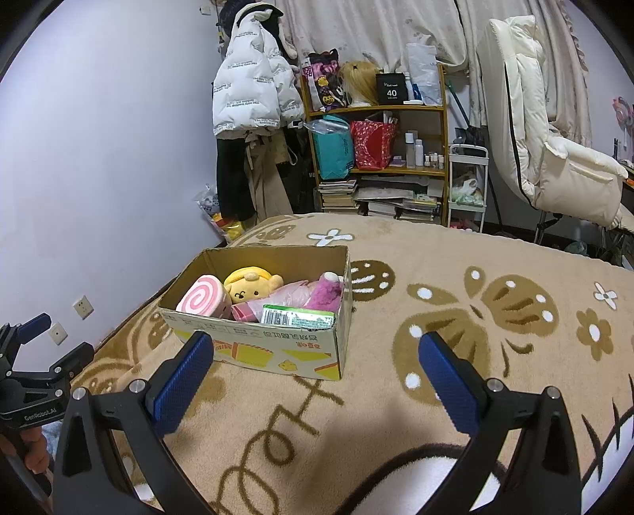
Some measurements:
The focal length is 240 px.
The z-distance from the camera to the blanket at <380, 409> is 24.0 centimetres.
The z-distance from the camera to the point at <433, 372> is 8.7 centimetres.
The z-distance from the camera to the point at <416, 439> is 19.7 centimetres.
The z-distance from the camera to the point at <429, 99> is 83.8 centimetres.
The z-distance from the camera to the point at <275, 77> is 86.7 centimetres.
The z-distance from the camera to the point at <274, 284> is 36.0 centimetres.
